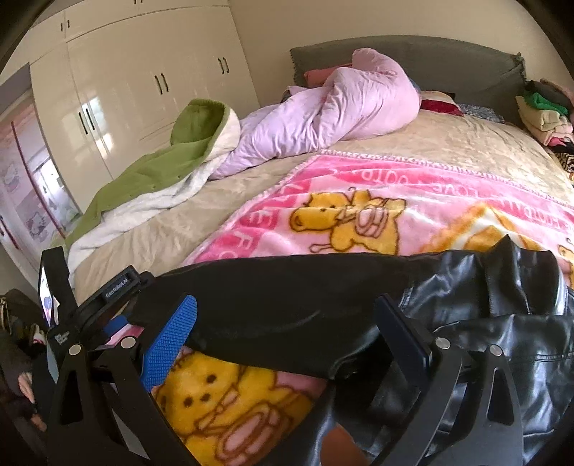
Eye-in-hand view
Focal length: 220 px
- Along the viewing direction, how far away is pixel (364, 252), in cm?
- 32.3 centimetres
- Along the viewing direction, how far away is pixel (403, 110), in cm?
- 71.3 centimetres
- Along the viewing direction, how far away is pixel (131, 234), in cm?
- 59.3 centimetres
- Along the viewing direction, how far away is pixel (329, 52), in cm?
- 141.9 centimetres
